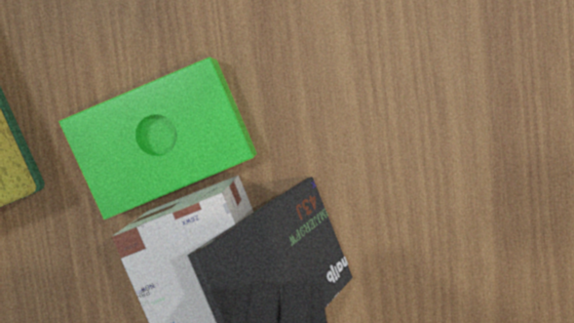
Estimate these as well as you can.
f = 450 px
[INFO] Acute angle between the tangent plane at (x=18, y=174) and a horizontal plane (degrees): 90
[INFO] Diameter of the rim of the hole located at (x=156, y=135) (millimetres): 18
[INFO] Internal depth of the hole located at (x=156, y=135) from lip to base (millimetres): 7
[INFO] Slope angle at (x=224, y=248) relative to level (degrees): 53
